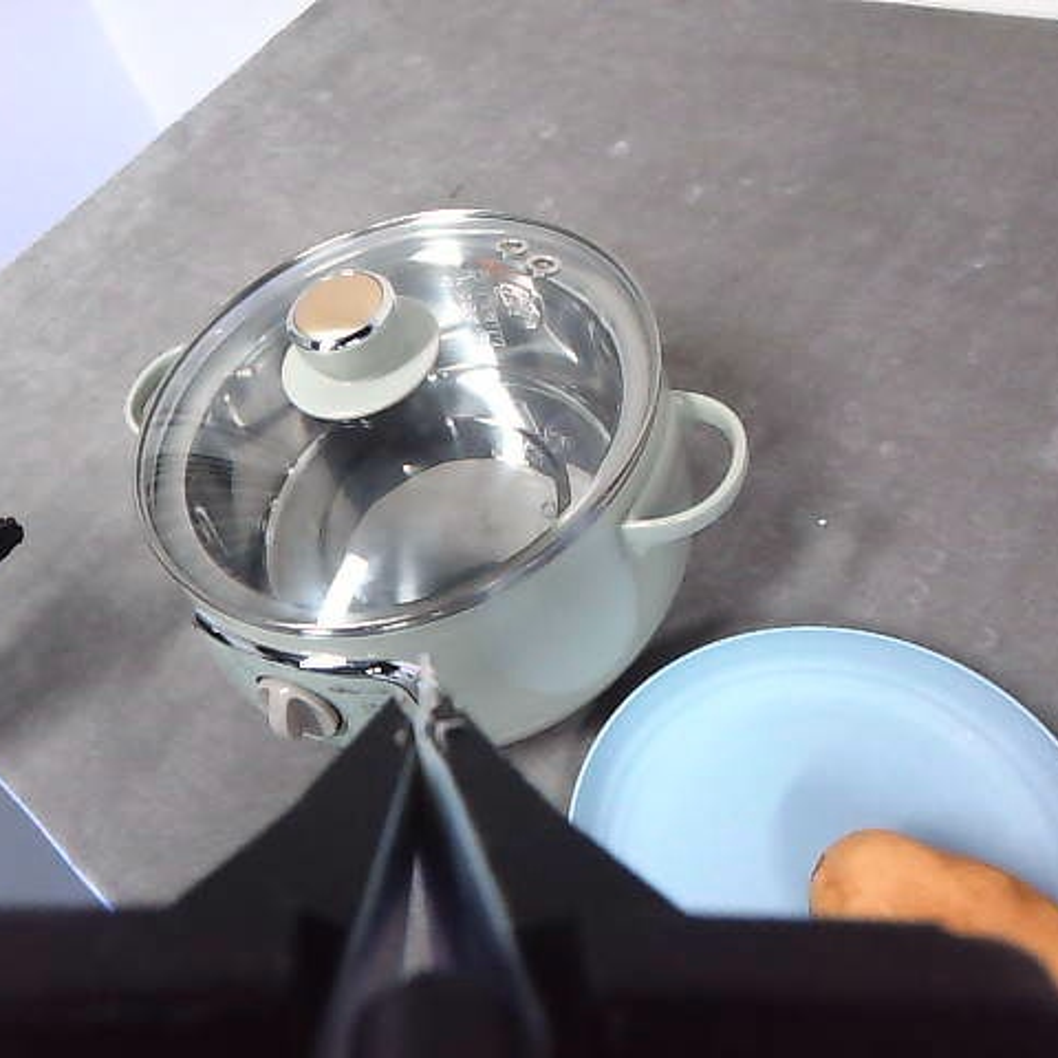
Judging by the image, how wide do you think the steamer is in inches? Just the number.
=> 8.9
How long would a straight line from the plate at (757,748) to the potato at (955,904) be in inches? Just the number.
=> 4.3
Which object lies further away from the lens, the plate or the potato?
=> plate
